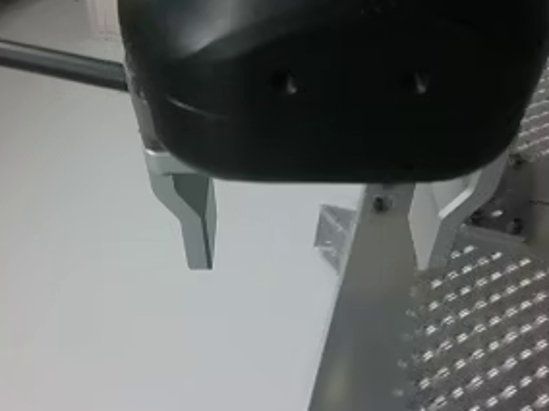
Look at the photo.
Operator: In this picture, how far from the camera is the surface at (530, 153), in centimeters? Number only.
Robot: 52.0
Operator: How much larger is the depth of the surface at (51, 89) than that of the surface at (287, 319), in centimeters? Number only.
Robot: 57.4
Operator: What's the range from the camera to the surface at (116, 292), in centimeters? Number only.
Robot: 114.9
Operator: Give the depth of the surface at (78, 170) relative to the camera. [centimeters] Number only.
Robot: 141.9
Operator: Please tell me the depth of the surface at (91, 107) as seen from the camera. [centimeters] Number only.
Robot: 161.2
